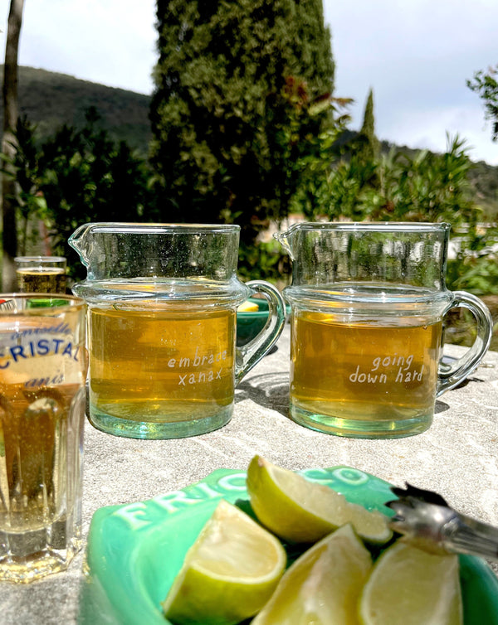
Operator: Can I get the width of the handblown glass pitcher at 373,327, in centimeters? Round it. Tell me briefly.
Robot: The handblown glass pitcher at 373,327 is roughly 11 cm across.
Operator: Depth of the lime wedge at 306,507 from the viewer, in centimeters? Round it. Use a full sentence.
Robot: Relative to the camera, the lime wedge at 306,507 sits at a depth of 34 cm.
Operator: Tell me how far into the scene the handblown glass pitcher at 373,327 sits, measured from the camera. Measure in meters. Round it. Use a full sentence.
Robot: Relative to the camera, the handblown glass pitcher at 373,327 sits at a depth of 0.46 m.
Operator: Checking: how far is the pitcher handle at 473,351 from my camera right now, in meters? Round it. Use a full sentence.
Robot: The camera sees the pitcher handle at 473,351 at a depth of 0.51 m.
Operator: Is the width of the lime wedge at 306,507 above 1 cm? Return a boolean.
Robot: True
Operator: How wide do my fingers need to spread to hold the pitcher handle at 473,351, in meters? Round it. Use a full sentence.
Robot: The breadth of the pitcher handle at 473,351 is about 0.03 m.
